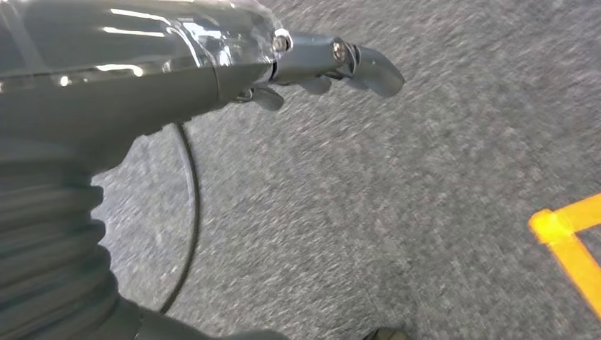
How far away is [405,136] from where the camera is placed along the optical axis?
0.671m

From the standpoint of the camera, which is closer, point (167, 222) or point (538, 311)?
point (538, 311)

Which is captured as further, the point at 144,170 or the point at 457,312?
the point at 144,170

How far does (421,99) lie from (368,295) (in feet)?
1.437

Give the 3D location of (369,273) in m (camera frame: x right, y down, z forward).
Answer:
(0.143, 0.222, 0.637)

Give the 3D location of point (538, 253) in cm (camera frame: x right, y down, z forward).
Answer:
(45.2, 16.5, 57.6)

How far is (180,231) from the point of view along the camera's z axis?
0.761m

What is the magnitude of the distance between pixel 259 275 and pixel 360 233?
0.245 meters

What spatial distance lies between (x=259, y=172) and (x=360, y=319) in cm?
38.8

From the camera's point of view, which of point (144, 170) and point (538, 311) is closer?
point (538, 311)

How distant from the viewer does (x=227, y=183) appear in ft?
2.453

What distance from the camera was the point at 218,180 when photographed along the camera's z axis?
2.477 ft

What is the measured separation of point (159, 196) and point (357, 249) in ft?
1.710

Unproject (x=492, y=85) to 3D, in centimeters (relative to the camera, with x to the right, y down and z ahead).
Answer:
(41.0, -17.6, 64.8)

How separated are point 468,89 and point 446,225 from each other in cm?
29.7

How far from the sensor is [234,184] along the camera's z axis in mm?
743

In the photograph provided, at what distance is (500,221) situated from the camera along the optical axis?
60.0cm

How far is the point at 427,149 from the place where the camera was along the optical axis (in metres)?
0.655

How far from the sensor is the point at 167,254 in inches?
29.78

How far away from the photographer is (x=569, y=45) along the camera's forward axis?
0.625m

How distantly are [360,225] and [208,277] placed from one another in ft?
1.229
